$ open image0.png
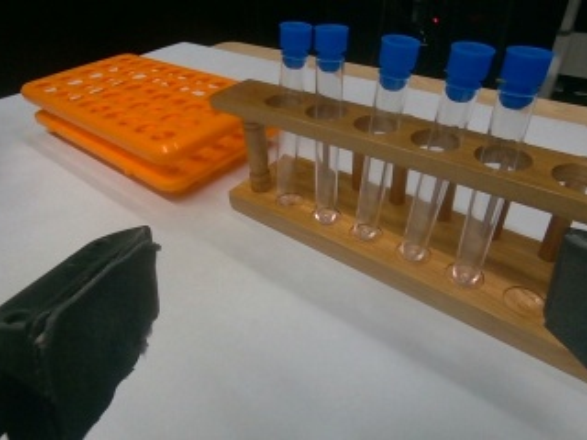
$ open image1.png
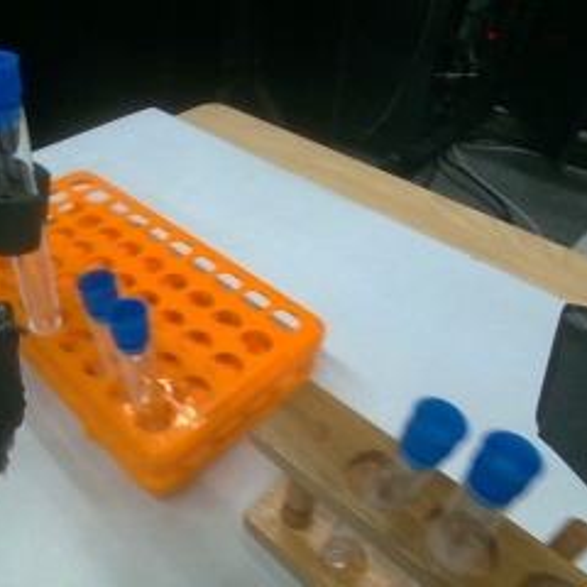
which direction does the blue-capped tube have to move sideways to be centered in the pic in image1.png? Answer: right
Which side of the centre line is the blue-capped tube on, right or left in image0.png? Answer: right
